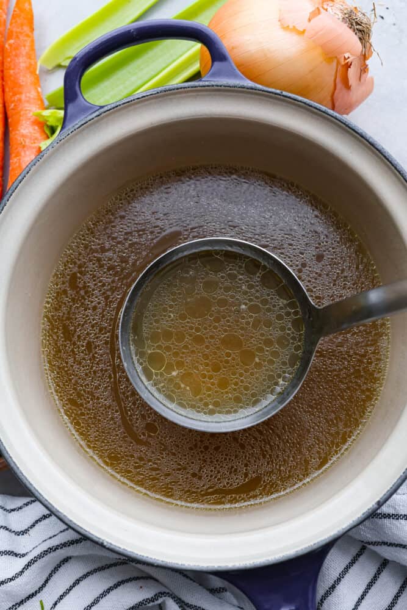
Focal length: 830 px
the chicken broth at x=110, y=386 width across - 20.1 cm
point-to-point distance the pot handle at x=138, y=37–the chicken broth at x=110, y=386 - 19.6 cm
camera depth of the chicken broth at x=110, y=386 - 48.3 cm
